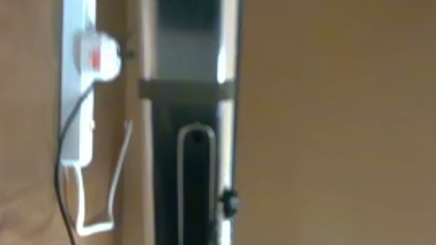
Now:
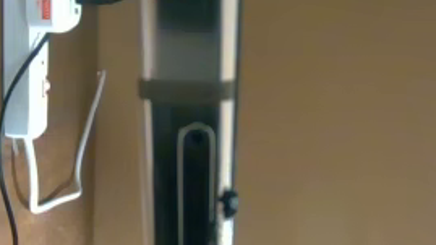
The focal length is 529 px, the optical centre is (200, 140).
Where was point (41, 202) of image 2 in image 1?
[85, 224]
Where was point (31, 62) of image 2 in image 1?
[82, 103]
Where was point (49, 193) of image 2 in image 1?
[90, 218]
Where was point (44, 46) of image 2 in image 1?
[91, 91]
